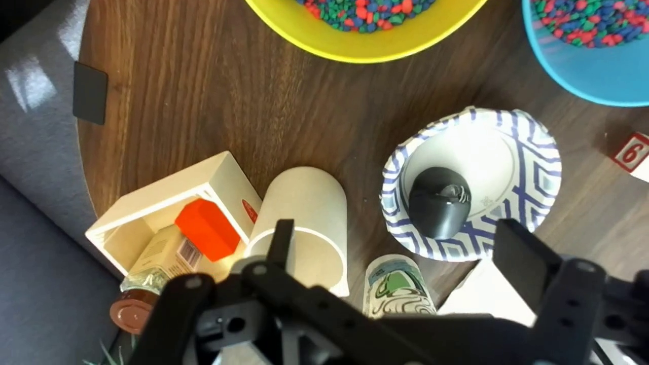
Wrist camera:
* **z offset the white bowl at pixel 487,157 from the blue bowl at pixel 598,76:** 72 millimetres.
* **z offset the red block at pixel 208,228 from the yellow bowl at pixel 365,48:** 112 millimetres.
* **z offset the lidded jar at pixel 159,258 from the point at 580,42:** 59 millimetres.
* **z offset the white mug at pixel 307,203 from the point at 526,249:** 156 millimetres.
